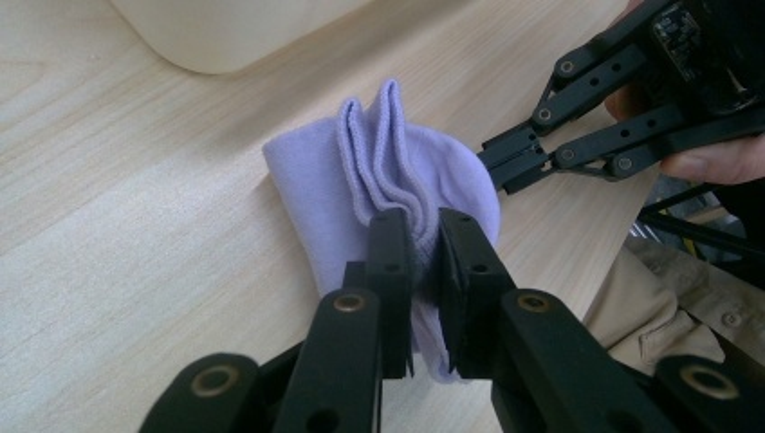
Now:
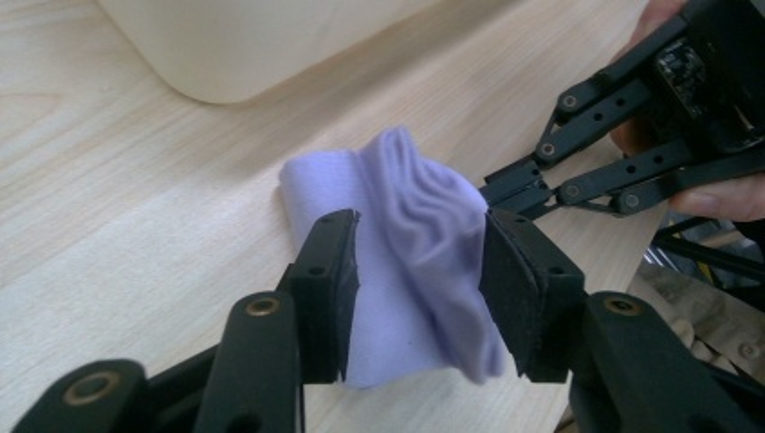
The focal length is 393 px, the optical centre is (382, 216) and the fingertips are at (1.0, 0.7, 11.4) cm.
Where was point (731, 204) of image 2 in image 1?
[720, 166]
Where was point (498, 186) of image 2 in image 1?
[496, 151]
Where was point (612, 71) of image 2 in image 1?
[609, 35]
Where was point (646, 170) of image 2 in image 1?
[639, 134]
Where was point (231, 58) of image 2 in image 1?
[222, 25]
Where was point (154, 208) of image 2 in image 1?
[148, 179]
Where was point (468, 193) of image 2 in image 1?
[466, 159]
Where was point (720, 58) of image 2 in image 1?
[715, 19]
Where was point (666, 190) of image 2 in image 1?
[658, 152]
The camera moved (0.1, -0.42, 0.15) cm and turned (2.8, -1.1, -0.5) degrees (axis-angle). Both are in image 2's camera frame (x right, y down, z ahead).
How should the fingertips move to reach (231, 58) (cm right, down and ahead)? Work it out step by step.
Same point in image 1: (222, 25)
Lens distortion: small
Corrected for the turn = (222, 25) rotated by (-2.8, 1.1, 0.5) degrees = (236, 48)
Parallax in y = 48 − 58 = -10 px
Pixels from centre = 48 − 216 = -168 px
Depth = (focal length × move down − pixels from centre × move ahead) ÷ parallax = (393 × (-0.42) − (-168) × 0.15) ÷ (-10) = (-165.06 − (-25.2)) ÷ (-10) = -139.86 ÷ (-10) = 14.0 cm
Right of the camera = (x − centre x) × depth ÷ focal length = (231 − 382) × 14.0 ÷ 393 = -5.4 cm
Down from the camera = (y − centre y) × depth ÷ focal length = (58 − 216) × 14.0 ÷ 393 = -5.6 cm
From the fingertips = (right, down, depth) − fingertips = (-5.4, -5.6, 14.0) − (1.0, 0.7, 11.4) = (-6.4, -6.3, 2.6) cm
Would closing now pinch that exact spot? no
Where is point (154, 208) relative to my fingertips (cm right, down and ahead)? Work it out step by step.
Same point in image 1: (148, 179)
Lens distortion: small
Corrected for the turn = (148, 179) rotated by (-2.8, 1.1, 0.5) degrees = (159, 197)
Parallax in y = 197 − 208 = -11 px
Pixels from centre = 197 − 216 = -19 px
Depth = (focal length × move down − pixels from centre × move ahead) ÷ parallax = (393 × (-0.42) − (-19) × 0.15) ÷ (-11) = (-165.06 − (-2.85)) ÷ (-11) = -162.21 ÷ (-11) = 14.7 cm
Right of the camera = (x − centre x) × depth ÷ focal length = (154 − 382) × 14.7 ÷ 393 = -8.5 cm
Down from the camera = (y − centre y) × depth ÷ focal length = (208 − 216) × 14.7 ÷ 393 = -0.3 cm
From the fingertips = (right, down, depth) − fingertips = (-8.5, -0.3, 14.7) − (1.0, 0.7, 11.4) = (-9.5, -1.0, 3.3) cm
Would closing now pinch that exact spot? no
